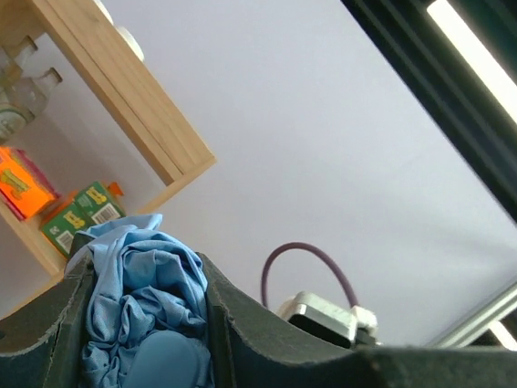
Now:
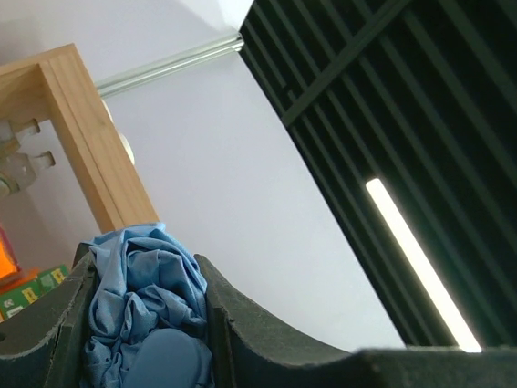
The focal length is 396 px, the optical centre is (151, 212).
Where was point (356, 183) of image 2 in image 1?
[415, 13]
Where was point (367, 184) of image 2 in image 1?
[429, 9]
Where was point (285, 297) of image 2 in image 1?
[339, 161]
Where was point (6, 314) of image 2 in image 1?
[56, 240]
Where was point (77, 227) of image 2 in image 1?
[103, 138]
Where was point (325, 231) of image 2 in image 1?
[376, 78]
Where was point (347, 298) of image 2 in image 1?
[410, 147]
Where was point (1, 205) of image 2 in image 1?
[23, 136]
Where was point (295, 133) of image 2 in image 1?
out of view
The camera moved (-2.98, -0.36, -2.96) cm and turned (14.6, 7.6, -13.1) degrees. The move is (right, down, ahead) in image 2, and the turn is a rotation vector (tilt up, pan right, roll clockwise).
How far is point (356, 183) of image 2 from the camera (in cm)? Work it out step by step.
In image 1: (415, 13)
Lens distortion: small
With the camera's turn undone = (415, 13) rotated by (-14.6, -7.6, 13.1) degrees = (352, 185)
Disparity in x = 352 − 356 = -4 px, too small to triangulate
Estimated depth ≈ 232.3 cm
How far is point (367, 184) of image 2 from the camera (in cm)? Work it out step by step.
In image 1: (429, 9)
Lens distortion: small
With the camera's turn undone = (429, 9) rotated by (-14.6, -7.6, 13.1) degrees = (363, 185)
Disparity in x = 363 − 367 = -4 px, too small to triangulate
Estimated depth ≈ 223.6 cm
